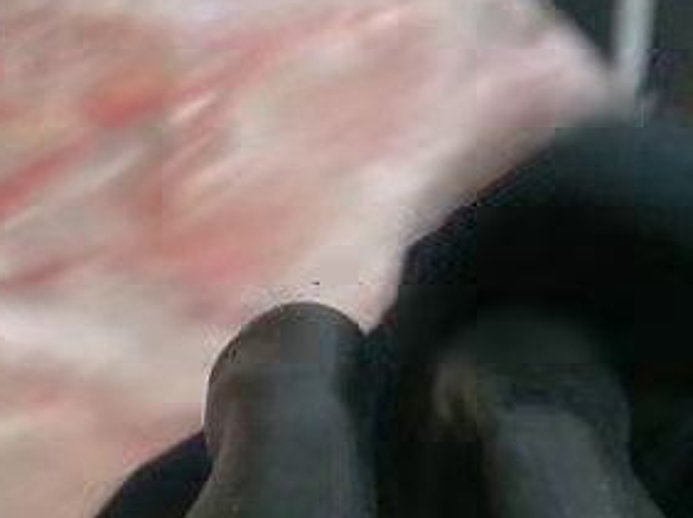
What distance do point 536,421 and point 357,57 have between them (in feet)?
1.13

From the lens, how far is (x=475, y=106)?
0.36m

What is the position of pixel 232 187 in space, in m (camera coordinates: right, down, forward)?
(-0.037, -0.022, 0.321)

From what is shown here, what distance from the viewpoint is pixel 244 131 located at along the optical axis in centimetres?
35.6

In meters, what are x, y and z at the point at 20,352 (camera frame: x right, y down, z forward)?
(-0.084, 0.025, 0.254)

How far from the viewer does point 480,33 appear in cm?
42.4

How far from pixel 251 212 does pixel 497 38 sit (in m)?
0.16

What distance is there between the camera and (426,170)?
325 millimetres

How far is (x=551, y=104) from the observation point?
361mm

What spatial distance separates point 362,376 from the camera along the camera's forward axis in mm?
87

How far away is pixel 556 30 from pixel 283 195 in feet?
0.55

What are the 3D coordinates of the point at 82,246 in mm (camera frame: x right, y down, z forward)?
(-79, -3, 295)

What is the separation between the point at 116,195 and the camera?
0.32 meters

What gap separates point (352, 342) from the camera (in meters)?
0.09

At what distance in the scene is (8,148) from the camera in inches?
13.96

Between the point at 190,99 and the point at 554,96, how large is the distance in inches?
5.37

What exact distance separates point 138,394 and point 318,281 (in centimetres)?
6.3
